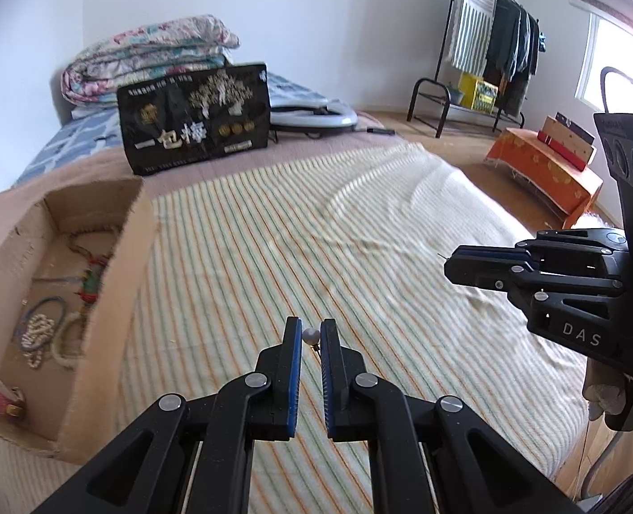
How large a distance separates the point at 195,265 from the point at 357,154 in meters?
0.327

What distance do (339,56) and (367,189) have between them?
1681 mm

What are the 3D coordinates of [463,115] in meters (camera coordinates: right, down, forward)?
(1.430, -1.363, 2.144)

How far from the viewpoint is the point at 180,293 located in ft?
0.707

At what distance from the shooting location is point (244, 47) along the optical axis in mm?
1204

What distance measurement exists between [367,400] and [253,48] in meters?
1.748

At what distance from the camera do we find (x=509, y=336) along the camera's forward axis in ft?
0.719

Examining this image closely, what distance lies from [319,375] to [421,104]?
2395mm

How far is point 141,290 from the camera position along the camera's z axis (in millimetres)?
210

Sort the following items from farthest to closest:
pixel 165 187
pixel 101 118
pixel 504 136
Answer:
1. pixel 504 136
2. pixel 101 118
3. pixel 165 187

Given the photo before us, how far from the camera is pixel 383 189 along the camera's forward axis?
0.372m

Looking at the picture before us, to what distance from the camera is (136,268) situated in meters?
0.205

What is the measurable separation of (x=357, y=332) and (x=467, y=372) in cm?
10.4

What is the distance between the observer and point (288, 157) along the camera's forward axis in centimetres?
42.0

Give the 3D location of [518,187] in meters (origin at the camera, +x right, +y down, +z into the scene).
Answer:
(1.251, -0.424, 1.329)

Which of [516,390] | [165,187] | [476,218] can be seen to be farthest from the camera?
[476,218]

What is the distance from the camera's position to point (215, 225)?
0.284 meters

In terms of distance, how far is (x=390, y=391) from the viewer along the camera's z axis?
0.239ft

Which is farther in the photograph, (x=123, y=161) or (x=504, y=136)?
(x=504, y=136)

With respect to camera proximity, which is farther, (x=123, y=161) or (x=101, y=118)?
(x=101, y=118)

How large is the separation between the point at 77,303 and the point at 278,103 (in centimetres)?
61.8

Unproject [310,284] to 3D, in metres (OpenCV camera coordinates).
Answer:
(-0.005, 0.024, 0.242)

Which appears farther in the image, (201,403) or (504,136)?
(504,136)
